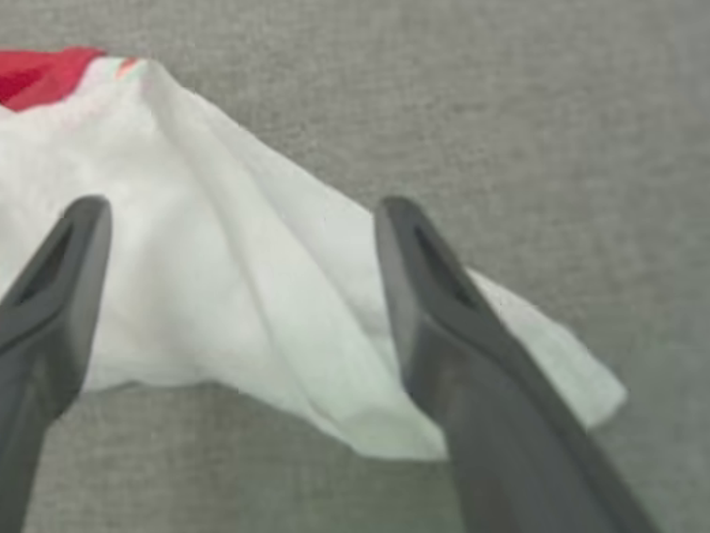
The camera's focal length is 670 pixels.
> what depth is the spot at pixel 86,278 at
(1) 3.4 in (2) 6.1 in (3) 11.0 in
1
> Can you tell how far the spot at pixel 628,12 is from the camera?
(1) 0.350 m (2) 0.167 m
2
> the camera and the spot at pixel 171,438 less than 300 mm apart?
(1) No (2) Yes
2
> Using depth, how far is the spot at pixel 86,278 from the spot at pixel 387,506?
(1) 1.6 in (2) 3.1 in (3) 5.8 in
2
